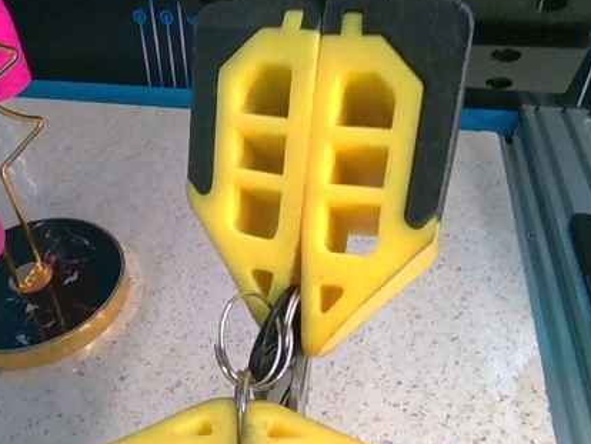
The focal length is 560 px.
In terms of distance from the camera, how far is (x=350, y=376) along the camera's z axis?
1.298 feet

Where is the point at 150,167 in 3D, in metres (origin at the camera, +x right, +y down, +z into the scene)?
(-0.158, -0.059, 0.593)

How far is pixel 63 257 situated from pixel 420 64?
418 millimetres

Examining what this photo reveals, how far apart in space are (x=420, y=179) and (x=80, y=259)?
0.406 m

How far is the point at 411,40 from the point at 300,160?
0.029m

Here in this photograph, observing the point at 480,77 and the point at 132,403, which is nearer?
the point at 480,77

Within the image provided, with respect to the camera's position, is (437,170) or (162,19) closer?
(437,170)

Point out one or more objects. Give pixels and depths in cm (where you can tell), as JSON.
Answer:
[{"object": "keys", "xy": [273, 339], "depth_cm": 11.0}, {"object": "keyring", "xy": [233, 330]}, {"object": "gold wire rack", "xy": [30, 274]}]

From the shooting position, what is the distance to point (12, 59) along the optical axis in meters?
0.380

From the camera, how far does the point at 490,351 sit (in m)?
0.416

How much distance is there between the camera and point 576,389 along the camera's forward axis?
39.8cm

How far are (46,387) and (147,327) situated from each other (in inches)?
3.36

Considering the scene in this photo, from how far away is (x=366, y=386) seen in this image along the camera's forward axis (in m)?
0.390

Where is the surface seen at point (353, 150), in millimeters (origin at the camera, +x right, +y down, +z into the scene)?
(11, -13, 106)

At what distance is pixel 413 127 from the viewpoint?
0.332ft

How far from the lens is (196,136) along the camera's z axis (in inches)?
4.41

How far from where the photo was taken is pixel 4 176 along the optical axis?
391 millimetres
